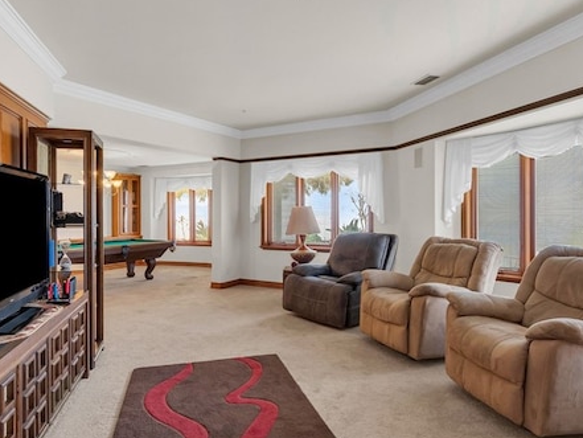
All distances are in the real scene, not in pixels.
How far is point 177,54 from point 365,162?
3.03 meters

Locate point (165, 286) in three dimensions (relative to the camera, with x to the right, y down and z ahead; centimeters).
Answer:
(-214, 115, 669)

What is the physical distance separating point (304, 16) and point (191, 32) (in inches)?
35.6

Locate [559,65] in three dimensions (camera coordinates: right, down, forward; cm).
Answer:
(206, -117, 306)

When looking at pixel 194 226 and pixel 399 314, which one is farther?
pixel 194 226

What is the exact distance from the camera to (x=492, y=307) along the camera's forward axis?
2.76 m

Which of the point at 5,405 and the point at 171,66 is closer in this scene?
the point at 5,405

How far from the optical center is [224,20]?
2910mm

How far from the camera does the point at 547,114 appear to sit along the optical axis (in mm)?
3511

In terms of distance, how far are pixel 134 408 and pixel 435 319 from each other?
2.24 meters

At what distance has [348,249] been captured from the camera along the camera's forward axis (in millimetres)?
4817

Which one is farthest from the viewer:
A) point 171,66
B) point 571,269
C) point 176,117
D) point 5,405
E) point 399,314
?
point 176,117

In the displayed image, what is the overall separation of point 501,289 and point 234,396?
3.23 metres

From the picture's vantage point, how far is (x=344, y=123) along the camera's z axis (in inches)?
229

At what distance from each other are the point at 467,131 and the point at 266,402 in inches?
132

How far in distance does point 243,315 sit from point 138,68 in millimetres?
2873

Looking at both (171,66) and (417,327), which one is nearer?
(417,327)

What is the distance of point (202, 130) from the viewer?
598 cm

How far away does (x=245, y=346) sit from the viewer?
3.60m

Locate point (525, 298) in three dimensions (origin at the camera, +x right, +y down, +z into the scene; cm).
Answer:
(171, 58, 286)

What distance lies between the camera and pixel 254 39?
3213 mm

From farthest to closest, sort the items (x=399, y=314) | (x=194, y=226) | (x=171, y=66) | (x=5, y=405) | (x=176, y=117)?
1. (x=194, y=226)
2. (x=176, y=117)
3. (x=171, y=66)
4. (x=399, y=314)
5. (x=5, y=405)

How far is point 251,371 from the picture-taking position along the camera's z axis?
3003 mm
